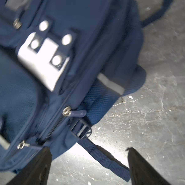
Query: Estimate the camera's range to the side buckle at (81,128). (Unit: cm) Leave out the unit.
Result: 18.3
Query: I want the one farther from the camera, pixel (143,30) or pixel (80,168).
Result: pixel (80,168)
Query: Estimate the distance from the camera to pixel (18,148). (Unit: cm) Leave out the unit.
Result: 16.3
Query: If I'm looking through this camera, how far away is pixel (71,105)? (Unit: cm) Leave out the unit.
Result: 17.3
Query: So how far is the side buckle at (81,128) from pixel (18,148)? (Unit: cm) Leave out the unit.
Result: 10.2
Query: Quick one: depth of pixel (68,112)? (Unit: cm) Leave out the unit.
Result: 17.1
Query: Depth of pixel (168,7) from the viewer? (Unit: cm) Leave out the unit.
Result: 21.0
Query: Please compute the straight-line distance between pixel (80,168) and pixel (168,7). (Unit: cm) Leave out the unit.
Result: 39.5
